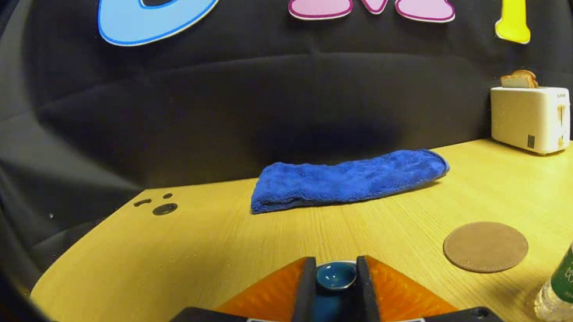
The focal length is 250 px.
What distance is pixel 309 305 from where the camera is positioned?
97 millimetres

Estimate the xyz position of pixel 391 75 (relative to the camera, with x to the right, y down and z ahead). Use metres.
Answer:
(0.205, -0.195, 0.447)

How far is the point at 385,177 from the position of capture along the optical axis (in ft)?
1.375

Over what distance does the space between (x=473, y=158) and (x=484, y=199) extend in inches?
8.22

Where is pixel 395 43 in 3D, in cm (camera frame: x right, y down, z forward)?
(20.4, -26.5, 41.1)

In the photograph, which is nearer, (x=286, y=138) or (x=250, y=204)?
(x=250, y=204)

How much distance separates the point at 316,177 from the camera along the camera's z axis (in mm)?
484

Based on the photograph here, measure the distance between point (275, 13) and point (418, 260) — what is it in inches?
18.85

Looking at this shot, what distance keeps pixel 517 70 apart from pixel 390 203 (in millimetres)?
578

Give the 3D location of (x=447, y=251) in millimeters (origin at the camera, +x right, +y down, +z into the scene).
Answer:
(157, 111, 204)

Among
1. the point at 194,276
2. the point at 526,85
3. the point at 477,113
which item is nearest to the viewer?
the point at 194,276

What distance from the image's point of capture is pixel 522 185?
272 millimetres

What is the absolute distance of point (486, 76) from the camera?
437 mm

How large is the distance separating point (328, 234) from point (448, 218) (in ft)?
0.525

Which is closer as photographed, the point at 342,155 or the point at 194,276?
the point at 194,276

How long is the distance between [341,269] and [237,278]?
0.161 m

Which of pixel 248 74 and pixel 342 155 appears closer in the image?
pixel 248 74

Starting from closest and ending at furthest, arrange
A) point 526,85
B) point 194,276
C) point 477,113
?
point 194,276 → point 526,85 → point 477,113

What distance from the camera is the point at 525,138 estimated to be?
0.374 m

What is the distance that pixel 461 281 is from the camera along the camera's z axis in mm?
158

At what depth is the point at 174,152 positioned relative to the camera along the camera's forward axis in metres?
0.526

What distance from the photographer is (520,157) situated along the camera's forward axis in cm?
37.6

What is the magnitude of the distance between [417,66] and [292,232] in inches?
17.09
